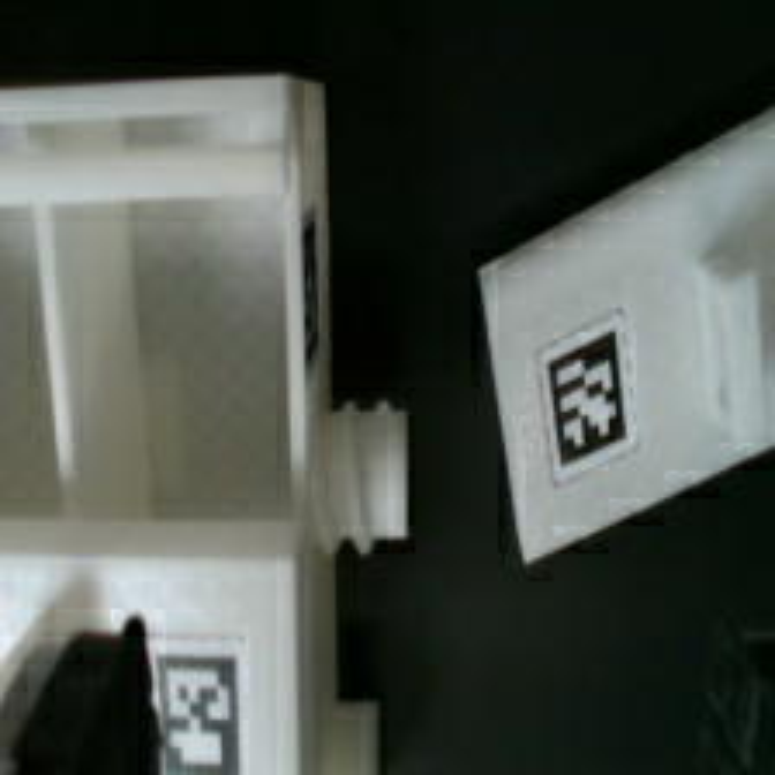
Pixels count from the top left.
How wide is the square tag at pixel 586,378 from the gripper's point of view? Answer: Roughly 2.6 centimeters.
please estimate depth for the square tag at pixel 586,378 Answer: Roughly 16.7 centimeters.
